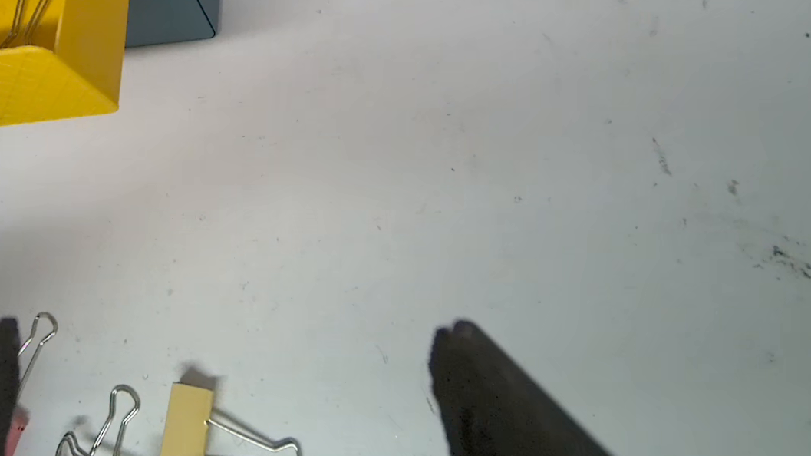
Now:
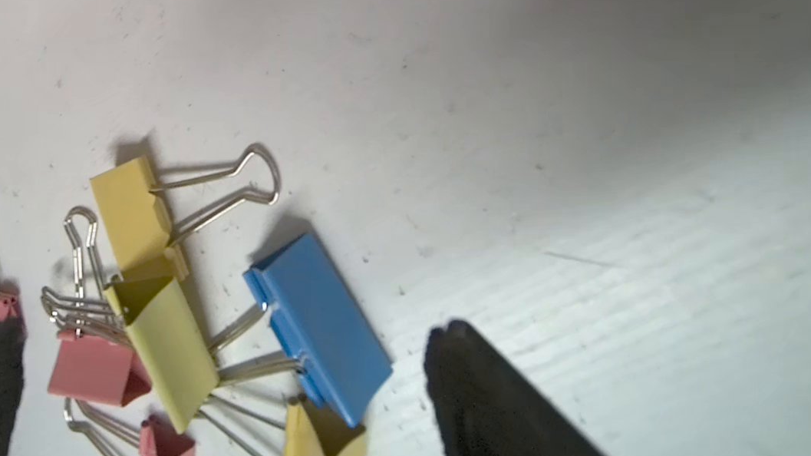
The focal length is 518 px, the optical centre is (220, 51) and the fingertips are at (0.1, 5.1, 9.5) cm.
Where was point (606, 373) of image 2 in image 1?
out of view
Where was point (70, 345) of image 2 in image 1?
out of view
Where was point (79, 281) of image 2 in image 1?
[96, 444]
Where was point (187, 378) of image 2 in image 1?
out of view
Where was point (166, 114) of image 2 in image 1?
[240, 372]
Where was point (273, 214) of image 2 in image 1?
out of view
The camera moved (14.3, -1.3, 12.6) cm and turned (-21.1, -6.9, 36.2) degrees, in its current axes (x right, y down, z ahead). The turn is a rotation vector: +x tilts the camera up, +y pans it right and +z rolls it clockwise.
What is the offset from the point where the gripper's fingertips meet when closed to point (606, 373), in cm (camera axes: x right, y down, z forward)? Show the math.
Match in image 1: out of view, so can't triangulate
Depth ≈ 14.4 cm
Right of the camera ≈ 10.8 cm
Down from the camera ≈ 8.4 cm
From the fingertips = (right, down, depth) − fingertips = (10.8, 8.4, 14.4) − (0.1, 5.1, 9.5) = (10.7, 3.3, 4.9) cm
Between the fingers? no
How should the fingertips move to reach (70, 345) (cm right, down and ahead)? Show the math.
Match in image 1: out of view, so can't triangulate
Depth ≈ 25.6 cm
Right of the camera ≈ -7.4 cm
Down from the camera ≈ 13.6 cm
From the fingertips = (right, down, depth) − fingertips = (-7.4, 13.6, 25.6) − (0.1, 5.1, 9.5) = (-7.5, 8.5, 16.1) cm
Between the fingers? no
